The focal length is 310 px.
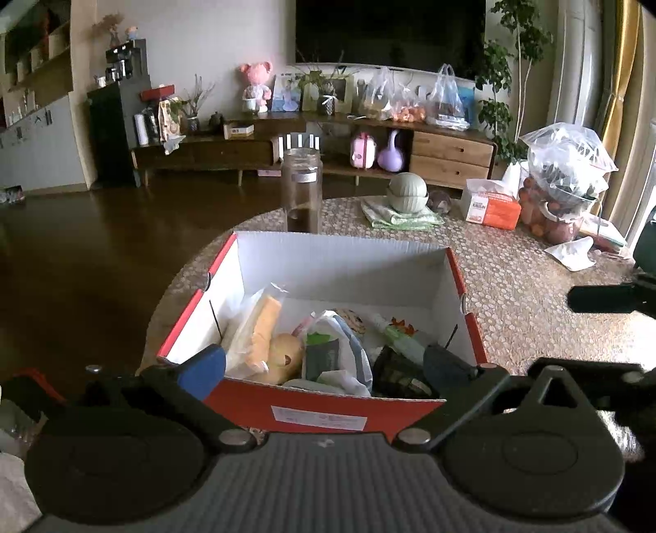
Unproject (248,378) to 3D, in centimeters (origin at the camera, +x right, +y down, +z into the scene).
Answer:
(-7.5, 10.3, 28.4)

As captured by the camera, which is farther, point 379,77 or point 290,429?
point 379,77

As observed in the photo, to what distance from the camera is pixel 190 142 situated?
1.849 meters

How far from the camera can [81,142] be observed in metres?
1.915

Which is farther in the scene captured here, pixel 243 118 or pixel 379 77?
pixel 243 118

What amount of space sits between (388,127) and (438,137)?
1.001ft

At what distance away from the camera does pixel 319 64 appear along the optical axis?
1673mm

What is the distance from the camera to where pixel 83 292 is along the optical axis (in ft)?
3.978

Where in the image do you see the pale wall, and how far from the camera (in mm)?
[205, 53], 1718 mm

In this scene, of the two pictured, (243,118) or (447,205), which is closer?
(447,205)

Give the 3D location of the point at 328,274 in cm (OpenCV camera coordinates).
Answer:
(0.5, 0.1, 41.2)

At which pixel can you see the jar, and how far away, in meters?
(302,189), 0.459 meters

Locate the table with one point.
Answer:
[525,287]

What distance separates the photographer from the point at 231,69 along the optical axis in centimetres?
178.6

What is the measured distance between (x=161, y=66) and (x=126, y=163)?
2.788ft

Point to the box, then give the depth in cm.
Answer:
(320, 410), 23.1 cm

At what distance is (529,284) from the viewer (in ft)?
1.579

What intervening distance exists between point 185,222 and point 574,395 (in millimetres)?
1900

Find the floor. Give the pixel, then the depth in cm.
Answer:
[82, 254], 146.0 cm

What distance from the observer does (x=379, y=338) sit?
1.253ft

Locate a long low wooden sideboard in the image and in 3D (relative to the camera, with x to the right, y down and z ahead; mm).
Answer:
[208,151], at (-792, -832, 1883)

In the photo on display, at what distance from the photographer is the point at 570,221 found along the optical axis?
550mm

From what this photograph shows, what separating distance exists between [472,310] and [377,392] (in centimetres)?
23.2
